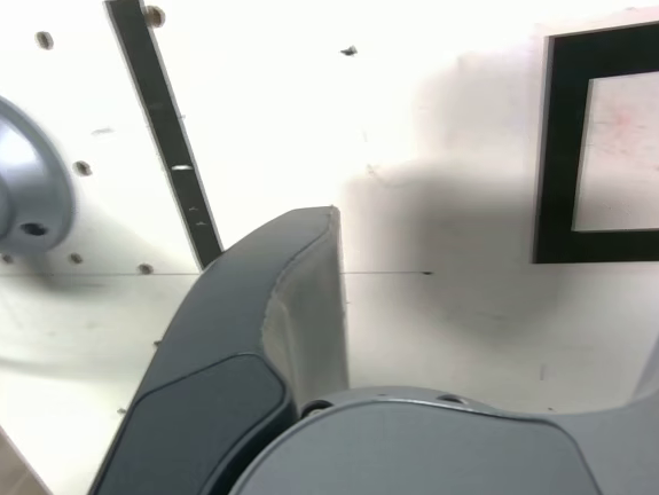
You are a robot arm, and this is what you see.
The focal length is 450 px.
Please report the distance between the lens and the point at x=177, y=217. (in millimeters)
259
Of the two, the point at x=222, y=241 and the point at x=515, y=20, which is closest to the camera?
point at x=515, y=20
Distance of the point at x=491, y=39 from the lens in millimeters?
180
In the actual world, the point at x=515, y=20 is how far from the point at x=177, y=217 in millimeters?
196
Depth estimate for the point at x=358, y=79, please. (in millimeters)
200
Tell me the distance from the viewpoint to the point at x=633, y=233. (in millimeters)
207
Depth estimate for the point at x=44, y=49, please. (in millimeters)
225
The point at x=633, y=233 and the point at x=222, y=241: distance in millimeters?
211
